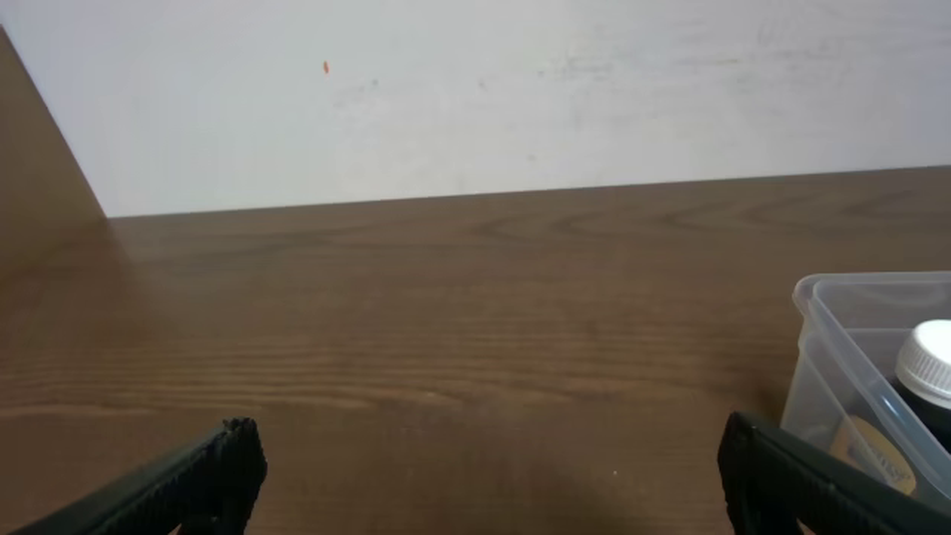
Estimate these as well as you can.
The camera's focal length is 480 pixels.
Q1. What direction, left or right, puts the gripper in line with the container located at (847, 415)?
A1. right

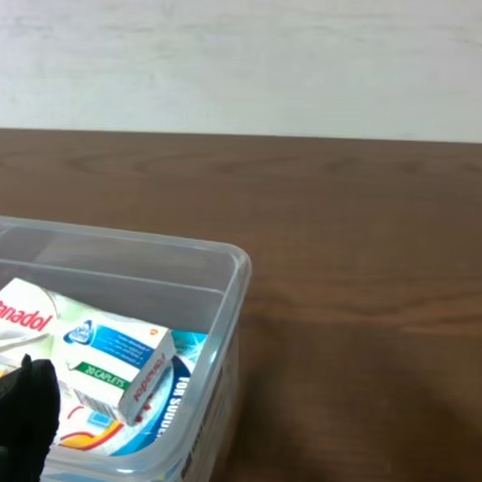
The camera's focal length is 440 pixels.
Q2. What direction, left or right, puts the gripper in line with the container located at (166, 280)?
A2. left

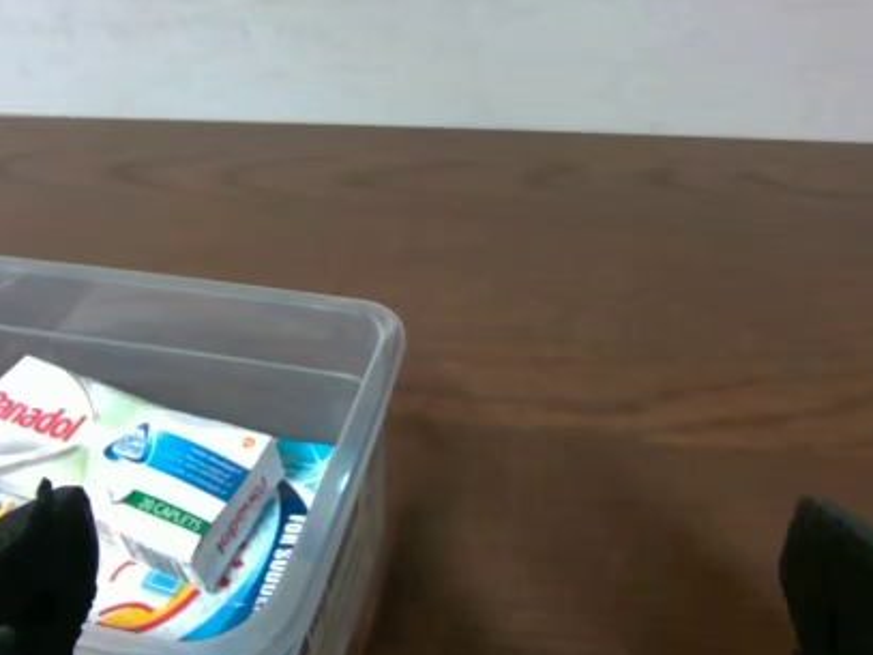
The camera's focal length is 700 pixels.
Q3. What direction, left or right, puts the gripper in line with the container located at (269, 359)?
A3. left

